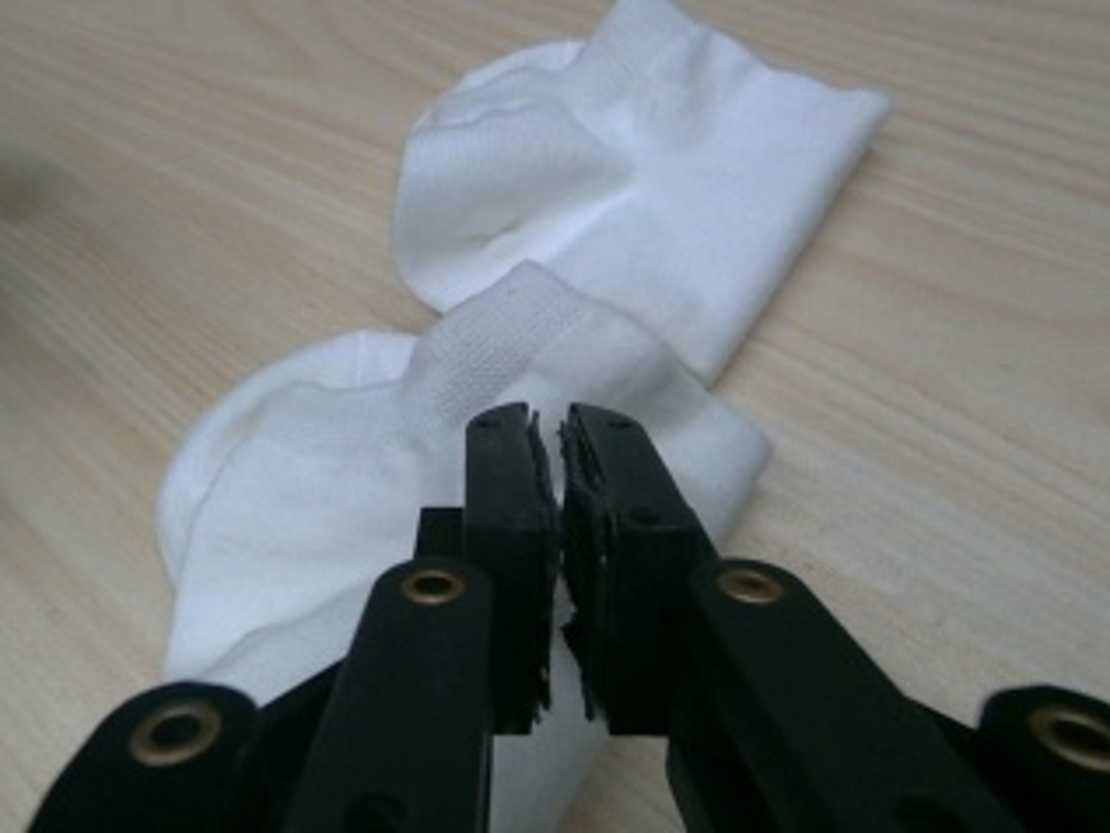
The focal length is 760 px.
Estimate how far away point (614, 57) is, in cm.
16.6
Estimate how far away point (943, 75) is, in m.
0.182
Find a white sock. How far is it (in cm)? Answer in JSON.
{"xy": [628, 159], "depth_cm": 16.1}
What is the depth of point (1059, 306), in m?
0.147
